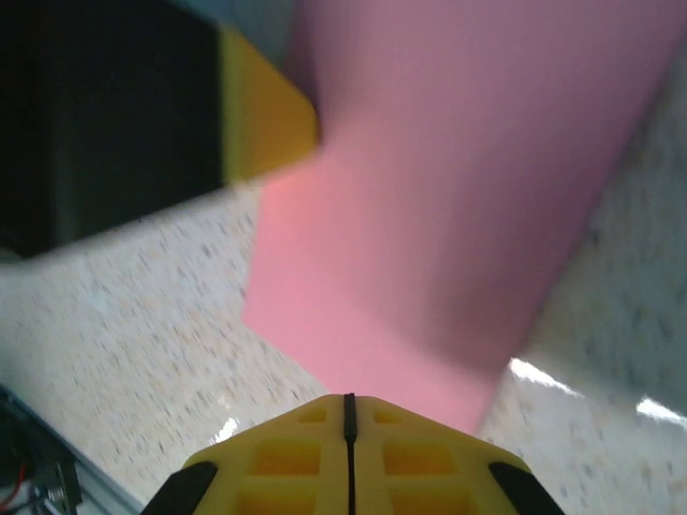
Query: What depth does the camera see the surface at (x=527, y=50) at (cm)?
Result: 8.9 cm.
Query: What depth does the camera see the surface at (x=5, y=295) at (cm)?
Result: 33.5 cm.
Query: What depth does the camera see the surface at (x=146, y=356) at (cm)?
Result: 22.1 cm.
